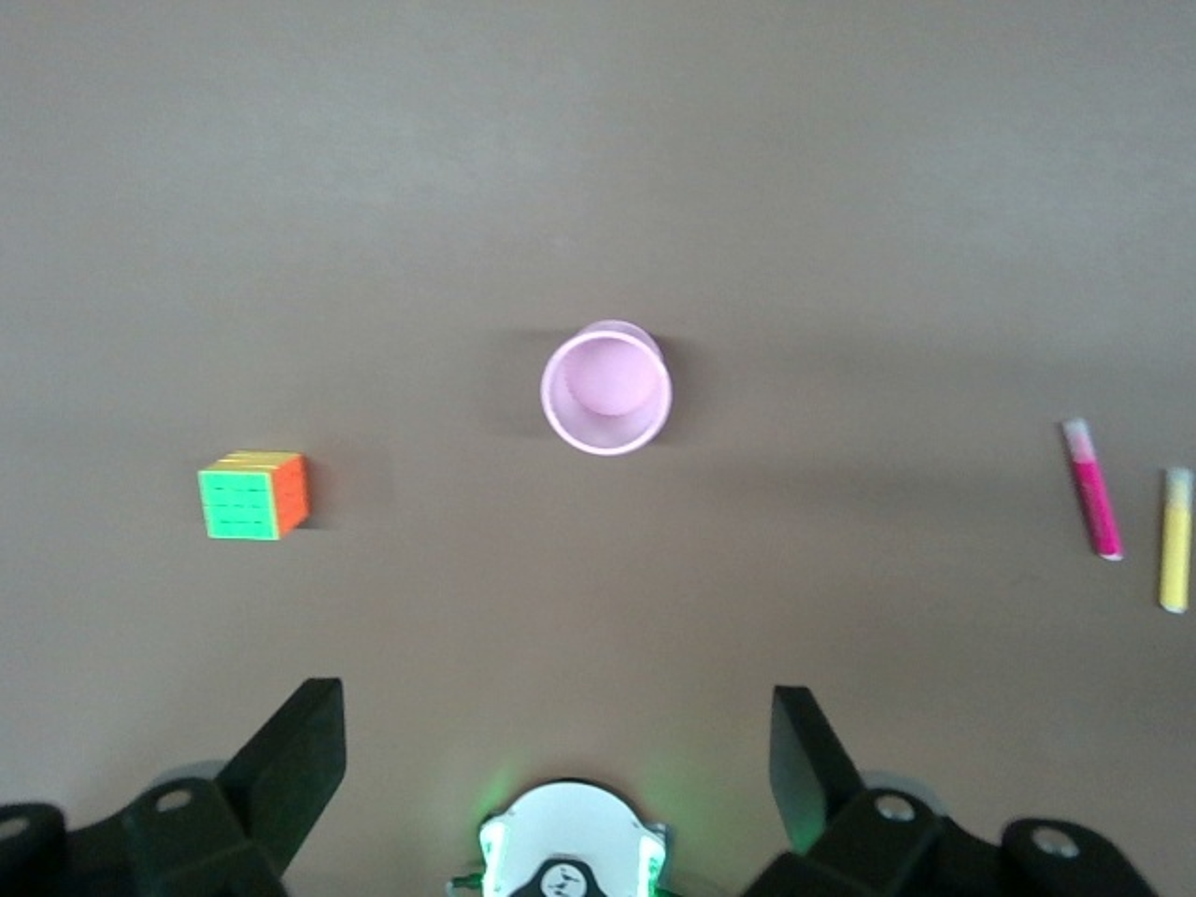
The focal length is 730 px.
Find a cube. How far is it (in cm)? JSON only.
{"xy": [255, 496], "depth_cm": 59.9}
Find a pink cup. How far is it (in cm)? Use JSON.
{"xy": [606, 389], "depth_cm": 60.6}
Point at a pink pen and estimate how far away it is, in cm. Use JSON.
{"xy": [1092, 488], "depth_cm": 60.3}
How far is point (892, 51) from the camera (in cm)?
52.8
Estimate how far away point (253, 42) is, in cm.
55.2
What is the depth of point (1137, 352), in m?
0.578
